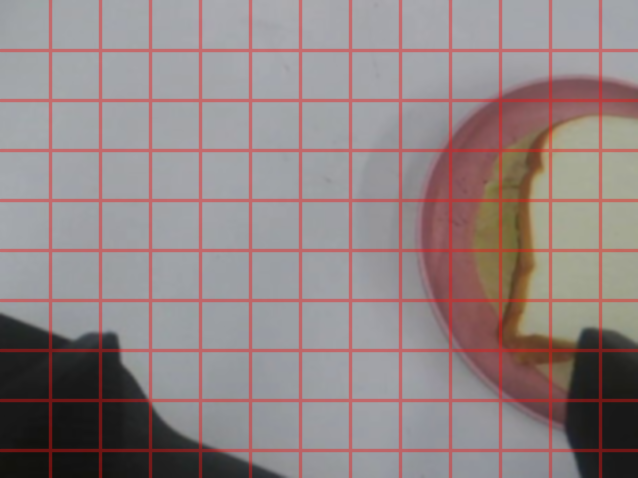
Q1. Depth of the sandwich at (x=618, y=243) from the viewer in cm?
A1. 36.0 cm

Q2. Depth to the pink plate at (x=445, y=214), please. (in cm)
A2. 41.0 cm

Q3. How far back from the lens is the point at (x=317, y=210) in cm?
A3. 41.7 cm

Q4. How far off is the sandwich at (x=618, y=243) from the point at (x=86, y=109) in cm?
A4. 32.3 cm

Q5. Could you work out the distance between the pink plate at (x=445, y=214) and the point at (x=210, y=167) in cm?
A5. 14.7 cm

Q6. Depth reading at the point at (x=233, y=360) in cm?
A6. 39.1 cm

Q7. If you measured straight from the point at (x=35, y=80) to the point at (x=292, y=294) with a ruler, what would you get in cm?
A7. 21.4 cm

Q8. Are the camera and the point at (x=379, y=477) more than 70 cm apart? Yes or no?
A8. No

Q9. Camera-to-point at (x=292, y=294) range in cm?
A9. 40.2 cm

